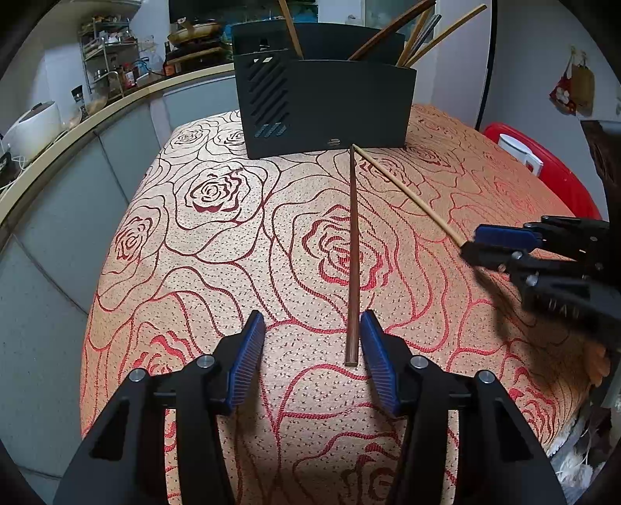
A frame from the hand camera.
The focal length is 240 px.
[request] So which is further, the spot at (259, 295) or the spot at (323, 399)? Reply in plain English.
[reply] The spot at (259, 295) is the more distant one.
[request] Estimate, in the real 3D scene, the distance from the spot at (299, 437) to the spot at (246, 274). Reply in plain English.
[reply] It's about 10.2 centimeters.
[request] how far away is the spot at (299, 437) from the camera in this shot
Reply in plain English.
[reply] Looks like 8.8 centimeters.
[request] Is it the case that the spot at (441, 196) lies farther from the camera than the spot at (246, 274)?
[reply] Yes.
